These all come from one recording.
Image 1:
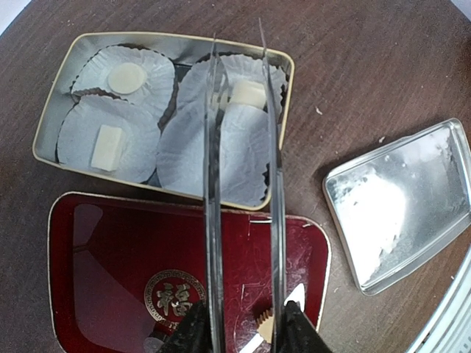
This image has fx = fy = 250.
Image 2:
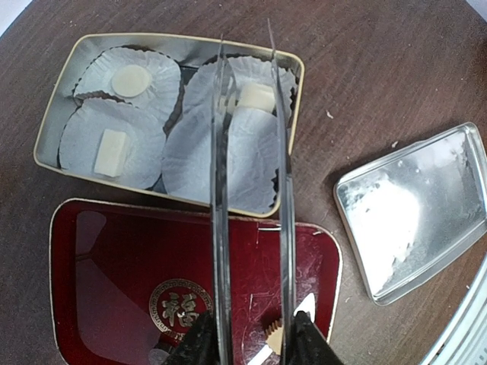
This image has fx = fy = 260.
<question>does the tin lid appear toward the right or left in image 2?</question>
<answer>Right.</answer>
